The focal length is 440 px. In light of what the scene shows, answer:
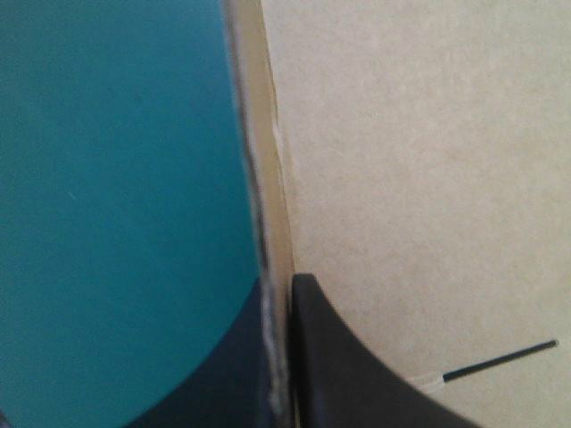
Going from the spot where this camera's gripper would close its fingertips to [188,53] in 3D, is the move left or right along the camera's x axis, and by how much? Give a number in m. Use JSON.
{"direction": "left", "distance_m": 0.055}

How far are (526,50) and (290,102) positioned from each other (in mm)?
120

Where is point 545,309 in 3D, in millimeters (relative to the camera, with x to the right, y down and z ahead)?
(136, 61, 230)

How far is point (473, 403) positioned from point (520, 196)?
11.9 centimetres

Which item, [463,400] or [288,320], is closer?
[288,320]

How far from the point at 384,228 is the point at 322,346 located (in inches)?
6.82

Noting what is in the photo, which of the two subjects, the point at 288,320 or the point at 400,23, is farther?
the point at 400,23

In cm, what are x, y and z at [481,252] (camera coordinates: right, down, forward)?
(10.5, 3.2, 23.4)

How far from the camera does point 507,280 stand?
234mm

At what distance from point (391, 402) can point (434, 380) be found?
21.6cm

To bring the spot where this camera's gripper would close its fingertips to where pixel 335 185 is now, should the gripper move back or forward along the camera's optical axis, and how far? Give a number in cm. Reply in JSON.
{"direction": "forward", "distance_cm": 13.1}

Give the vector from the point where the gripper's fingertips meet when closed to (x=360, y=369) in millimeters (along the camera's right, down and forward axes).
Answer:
(11, -2, -47)

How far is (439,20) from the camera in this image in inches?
8.88

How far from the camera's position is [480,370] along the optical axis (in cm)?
24.4

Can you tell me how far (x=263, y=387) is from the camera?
0.225ft

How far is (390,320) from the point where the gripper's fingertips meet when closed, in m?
0.153

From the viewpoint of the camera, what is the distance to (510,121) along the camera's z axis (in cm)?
22.3

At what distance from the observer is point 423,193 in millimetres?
238

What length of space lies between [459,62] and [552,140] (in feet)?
0.194

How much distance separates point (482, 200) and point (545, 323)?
7.1 cm

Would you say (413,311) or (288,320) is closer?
(288,320)

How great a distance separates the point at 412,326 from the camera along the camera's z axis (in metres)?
0.251

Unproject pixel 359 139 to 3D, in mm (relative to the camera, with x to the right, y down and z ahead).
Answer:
(42, -29, 243)

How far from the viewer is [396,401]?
0.063 m

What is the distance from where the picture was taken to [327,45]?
0.241 m
